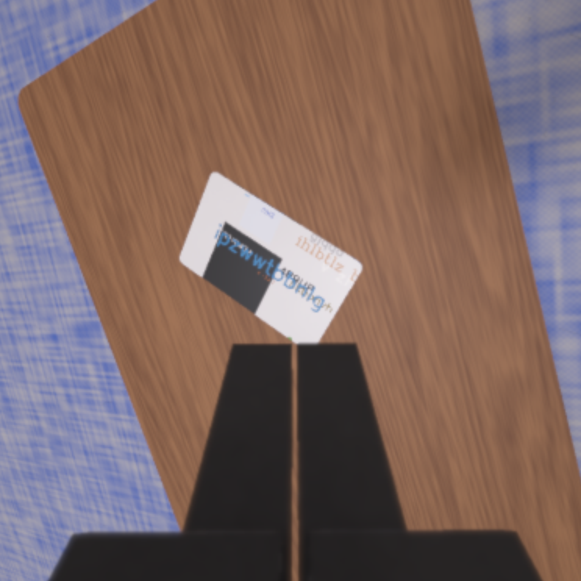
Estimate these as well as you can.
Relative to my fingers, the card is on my left.
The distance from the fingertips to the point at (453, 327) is 11.4 centimeters.
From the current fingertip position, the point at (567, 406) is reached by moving 11.0 centimeters right, 5.9 centimeters down and 6.8 centimeters forward.
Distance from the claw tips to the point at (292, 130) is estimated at 12.9 centimeters.
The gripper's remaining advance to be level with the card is 12.1 centimeters.
